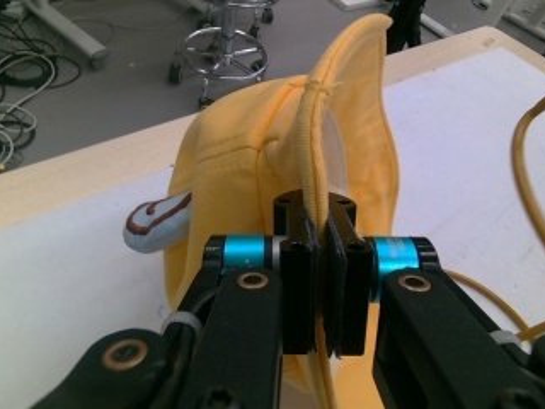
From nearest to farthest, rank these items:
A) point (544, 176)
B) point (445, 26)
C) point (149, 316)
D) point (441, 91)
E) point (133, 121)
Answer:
point (149, 316) → point (544, 176) → point (441, 91) → point (133, 121) → point (445, 26)

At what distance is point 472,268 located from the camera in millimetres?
323

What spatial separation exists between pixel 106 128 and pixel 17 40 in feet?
1.846

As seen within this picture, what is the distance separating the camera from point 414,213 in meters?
0.348

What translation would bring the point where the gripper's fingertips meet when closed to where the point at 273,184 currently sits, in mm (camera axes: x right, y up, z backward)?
(-10, 15, -24)

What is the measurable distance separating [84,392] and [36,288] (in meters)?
0.243

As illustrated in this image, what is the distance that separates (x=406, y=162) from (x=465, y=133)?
11.1 centimetres

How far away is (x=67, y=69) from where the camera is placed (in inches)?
53.18

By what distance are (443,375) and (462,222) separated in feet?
1.128

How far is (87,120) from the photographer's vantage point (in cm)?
122.4

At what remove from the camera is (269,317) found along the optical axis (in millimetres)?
61

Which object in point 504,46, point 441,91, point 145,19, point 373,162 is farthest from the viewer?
point 145,19

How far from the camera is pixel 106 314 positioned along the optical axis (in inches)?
9.70

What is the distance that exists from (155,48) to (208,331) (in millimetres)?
1674

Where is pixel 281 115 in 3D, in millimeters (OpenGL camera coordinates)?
(4, 36, -151)

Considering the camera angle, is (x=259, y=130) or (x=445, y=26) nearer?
(x=259, y=130)

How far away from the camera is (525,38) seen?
7.400 feet

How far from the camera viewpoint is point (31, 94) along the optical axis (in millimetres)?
1233

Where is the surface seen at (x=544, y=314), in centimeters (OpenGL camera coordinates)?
(22.9, -9.3, -30.7)

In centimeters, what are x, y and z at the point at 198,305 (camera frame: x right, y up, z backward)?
(-1.4, -2.0, -7.2)

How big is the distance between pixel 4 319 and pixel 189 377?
0.814 ft

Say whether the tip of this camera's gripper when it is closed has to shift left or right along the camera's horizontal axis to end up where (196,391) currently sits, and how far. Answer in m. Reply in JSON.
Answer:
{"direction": "left", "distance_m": 0.021}

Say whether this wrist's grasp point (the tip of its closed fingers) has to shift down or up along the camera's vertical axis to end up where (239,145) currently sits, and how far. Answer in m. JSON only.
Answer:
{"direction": "up", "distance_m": 0.030}

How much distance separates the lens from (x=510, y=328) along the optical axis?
292mm

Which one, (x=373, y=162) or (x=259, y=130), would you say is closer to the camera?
(x=259, y=130)

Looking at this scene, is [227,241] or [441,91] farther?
[441,91]

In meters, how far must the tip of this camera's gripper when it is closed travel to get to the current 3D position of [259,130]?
0.050
